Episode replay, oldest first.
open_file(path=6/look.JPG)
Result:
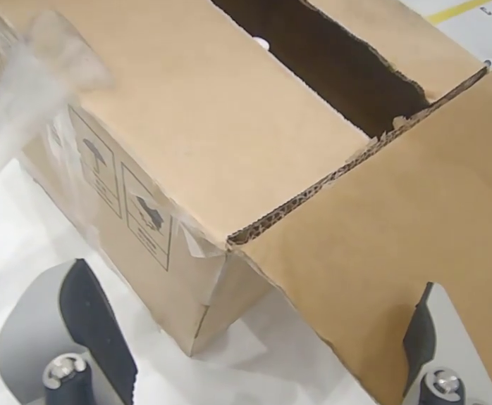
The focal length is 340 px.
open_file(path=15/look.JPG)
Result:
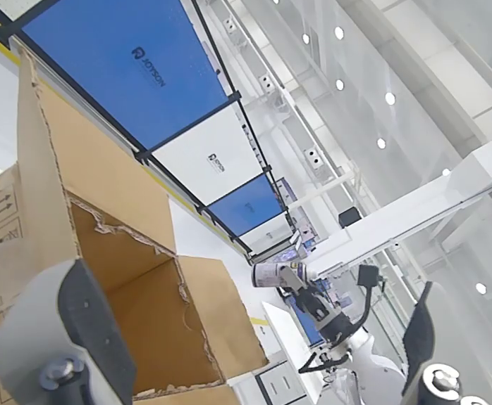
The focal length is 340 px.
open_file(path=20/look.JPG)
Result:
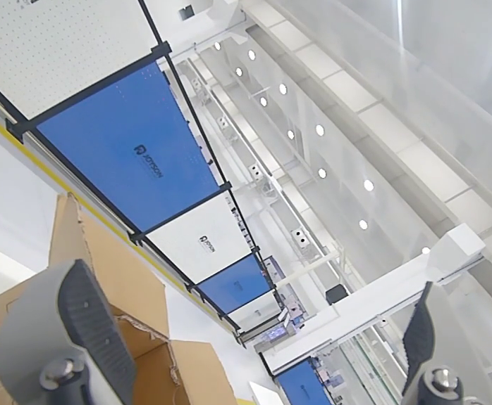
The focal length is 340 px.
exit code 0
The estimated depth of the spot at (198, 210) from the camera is 3299 millimeters.
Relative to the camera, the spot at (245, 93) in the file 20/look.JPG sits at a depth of 7991 millimeters.
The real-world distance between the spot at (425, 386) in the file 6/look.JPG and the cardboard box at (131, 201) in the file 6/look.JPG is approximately 135 millimeters.
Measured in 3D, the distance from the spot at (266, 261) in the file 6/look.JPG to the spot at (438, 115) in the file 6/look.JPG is 158 millimeters.
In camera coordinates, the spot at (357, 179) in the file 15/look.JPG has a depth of 6476 millimeters.
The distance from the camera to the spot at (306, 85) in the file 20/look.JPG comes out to 6765 millimeters.
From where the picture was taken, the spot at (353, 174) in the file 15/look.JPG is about 6504 millimeters away.
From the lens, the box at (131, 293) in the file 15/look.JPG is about 556 millimeters away.
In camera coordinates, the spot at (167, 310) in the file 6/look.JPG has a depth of 206 millimeters.
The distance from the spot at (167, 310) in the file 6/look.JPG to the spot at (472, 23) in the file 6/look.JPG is 3474 millimeters.
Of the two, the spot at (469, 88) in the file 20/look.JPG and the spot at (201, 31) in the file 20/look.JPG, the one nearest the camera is the spot at (469, 88) in the file 20/look.JPG.
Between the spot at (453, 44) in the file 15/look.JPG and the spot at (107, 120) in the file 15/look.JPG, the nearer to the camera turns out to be the spot at (107, 120) in the file 15/look.JPG.
